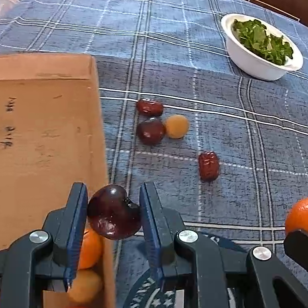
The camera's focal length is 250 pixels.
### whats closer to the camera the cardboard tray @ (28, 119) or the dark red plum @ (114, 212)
The dark red plum is closest.

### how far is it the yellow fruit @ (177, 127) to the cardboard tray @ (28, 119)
They're about 15.8 centimeters apart.

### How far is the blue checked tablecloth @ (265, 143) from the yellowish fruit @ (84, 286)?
Around 25.0 centimeters, point to point.

